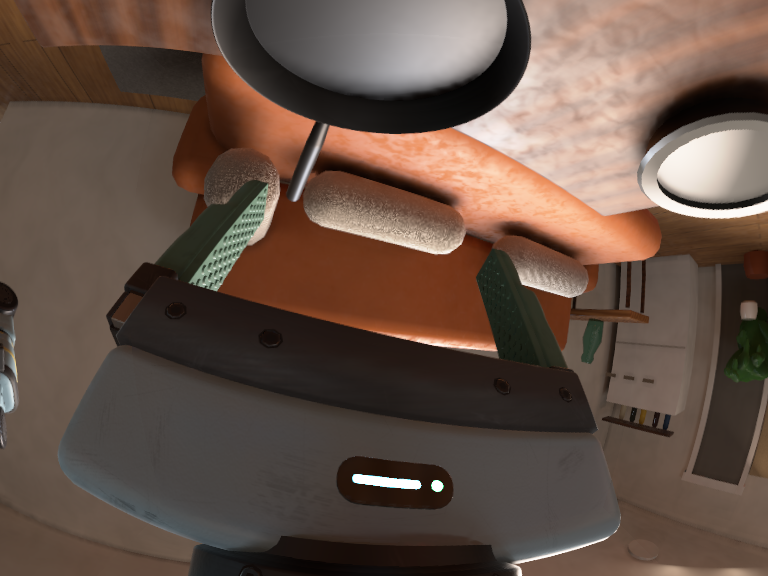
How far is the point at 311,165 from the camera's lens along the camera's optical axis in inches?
14.26

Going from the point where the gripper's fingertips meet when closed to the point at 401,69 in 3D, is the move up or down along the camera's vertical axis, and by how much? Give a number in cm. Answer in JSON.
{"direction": "up", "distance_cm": 16.5}

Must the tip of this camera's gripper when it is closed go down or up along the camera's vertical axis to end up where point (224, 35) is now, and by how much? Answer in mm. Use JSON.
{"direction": "up", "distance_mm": 165}

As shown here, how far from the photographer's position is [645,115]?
0.677ft

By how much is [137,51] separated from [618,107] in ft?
5.91

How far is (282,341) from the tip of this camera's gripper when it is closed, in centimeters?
10.0

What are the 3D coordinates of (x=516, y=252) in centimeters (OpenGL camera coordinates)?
(58.0, 15.5, -133.2)

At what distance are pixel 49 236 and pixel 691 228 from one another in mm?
4574

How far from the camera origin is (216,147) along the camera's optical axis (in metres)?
1.00

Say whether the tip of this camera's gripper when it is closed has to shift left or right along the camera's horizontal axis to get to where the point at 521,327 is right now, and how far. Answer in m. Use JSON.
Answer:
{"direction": "right", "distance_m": 0.054}

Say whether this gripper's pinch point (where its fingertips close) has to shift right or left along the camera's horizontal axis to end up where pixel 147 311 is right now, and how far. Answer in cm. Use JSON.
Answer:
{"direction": "left", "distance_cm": 4.5}

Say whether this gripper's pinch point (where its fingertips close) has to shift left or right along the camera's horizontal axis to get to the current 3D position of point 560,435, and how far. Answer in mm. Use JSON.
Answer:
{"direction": "right", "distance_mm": 42}

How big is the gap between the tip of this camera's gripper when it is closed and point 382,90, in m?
0.21

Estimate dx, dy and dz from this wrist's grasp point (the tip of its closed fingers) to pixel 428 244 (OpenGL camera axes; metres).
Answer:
(0.167, 0.134, -1.034)

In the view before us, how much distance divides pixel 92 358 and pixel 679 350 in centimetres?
475.9

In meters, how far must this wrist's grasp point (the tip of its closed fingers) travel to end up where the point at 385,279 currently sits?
1.24

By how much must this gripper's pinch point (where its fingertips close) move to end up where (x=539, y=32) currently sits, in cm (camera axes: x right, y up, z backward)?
(11.7, 16.2, -1.7)

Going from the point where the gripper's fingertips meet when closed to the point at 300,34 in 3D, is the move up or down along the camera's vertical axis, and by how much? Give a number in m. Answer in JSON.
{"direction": "up", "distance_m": 0.181}

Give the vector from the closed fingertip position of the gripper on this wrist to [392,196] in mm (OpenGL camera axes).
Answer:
(31, 287, -930)

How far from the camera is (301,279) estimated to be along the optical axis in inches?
49.17
